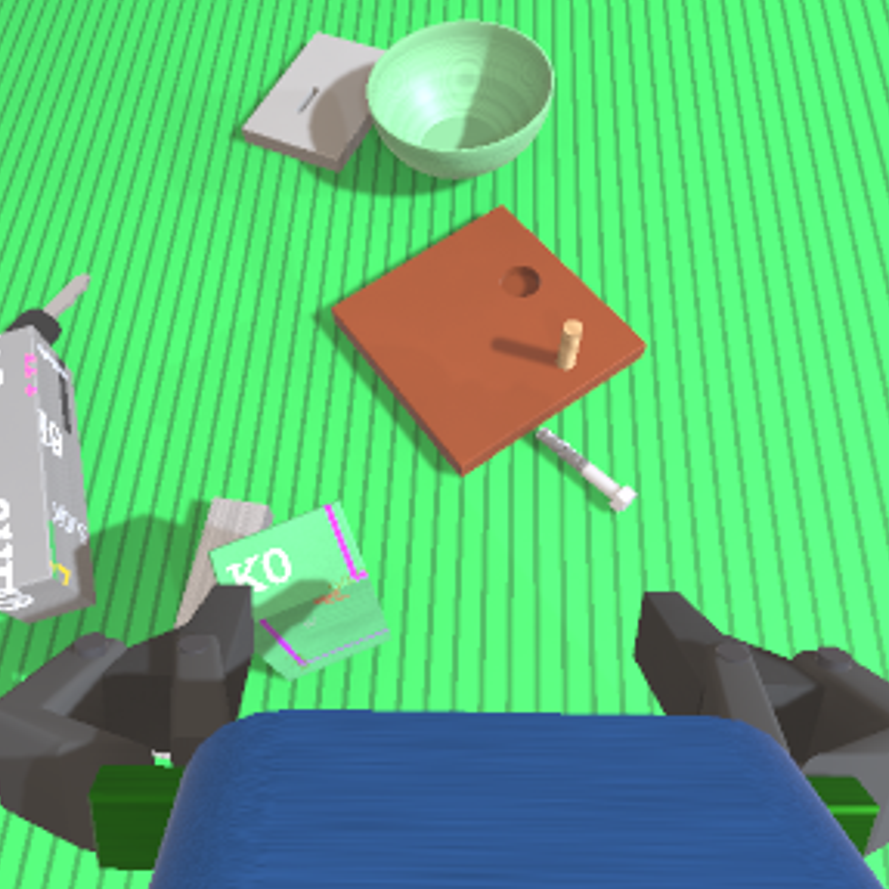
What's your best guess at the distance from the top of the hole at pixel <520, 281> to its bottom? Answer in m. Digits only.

0.006

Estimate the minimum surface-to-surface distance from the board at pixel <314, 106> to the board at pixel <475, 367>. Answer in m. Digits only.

0.073

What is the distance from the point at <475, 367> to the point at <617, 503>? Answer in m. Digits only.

0.078

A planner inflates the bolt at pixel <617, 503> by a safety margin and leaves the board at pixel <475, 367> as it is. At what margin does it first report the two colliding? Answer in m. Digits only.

0.004

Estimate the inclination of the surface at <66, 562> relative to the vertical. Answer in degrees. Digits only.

1

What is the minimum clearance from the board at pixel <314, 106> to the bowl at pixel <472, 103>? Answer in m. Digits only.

0.015

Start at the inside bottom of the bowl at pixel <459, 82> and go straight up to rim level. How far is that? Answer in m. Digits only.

0.034

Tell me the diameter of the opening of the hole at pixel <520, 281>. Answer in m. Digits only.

0.017

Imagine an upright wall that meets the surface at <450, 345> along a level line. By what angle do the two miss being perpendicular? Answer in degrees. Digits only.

0

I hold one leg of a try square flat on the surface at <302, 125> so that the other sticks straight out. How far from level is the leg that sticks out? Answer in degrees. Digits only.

89

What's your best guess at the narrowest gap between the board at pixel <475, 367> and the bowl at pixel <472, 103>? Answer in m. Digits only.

0.015

